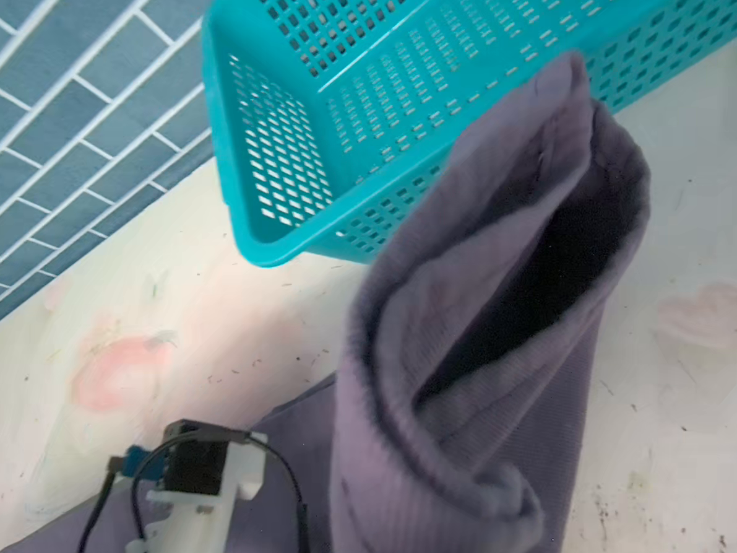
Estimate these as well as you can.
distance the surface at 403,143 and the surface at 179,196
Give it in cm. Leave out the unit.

28.9

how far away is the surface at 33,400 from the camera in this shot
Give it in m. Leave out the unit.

0.523

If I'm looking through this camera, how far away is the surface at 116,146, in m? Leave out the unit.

0.489

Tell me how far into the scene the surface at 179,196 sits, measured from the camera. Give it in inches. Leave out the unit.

19.6

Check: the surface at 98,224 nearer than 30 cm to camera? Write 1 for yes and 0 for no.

0

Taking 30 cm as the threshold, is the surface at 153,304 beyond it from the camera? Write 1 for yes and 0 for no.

1

